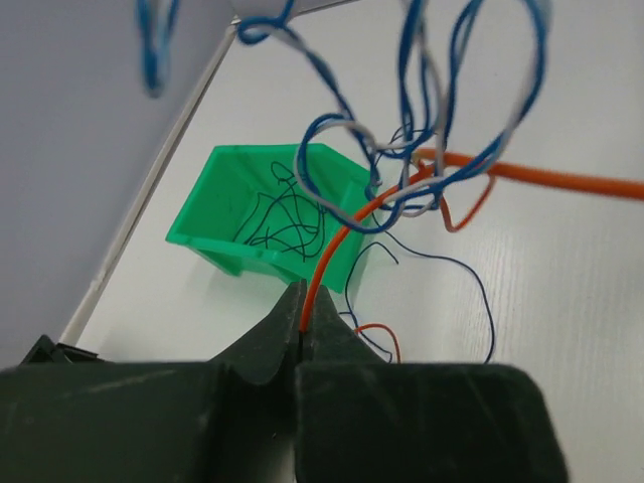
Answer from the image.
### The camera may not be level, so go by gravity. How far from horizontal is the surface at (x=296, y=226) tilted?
4 degrees

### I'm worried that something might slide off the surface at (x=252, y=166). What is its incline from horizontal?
85 degrees

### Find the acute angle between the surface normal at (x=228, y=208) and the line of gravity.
88 degrees

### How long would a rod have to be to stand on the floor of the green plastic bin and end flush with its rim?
7.4 cm

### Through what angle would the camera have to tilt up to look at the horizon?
51 degrees

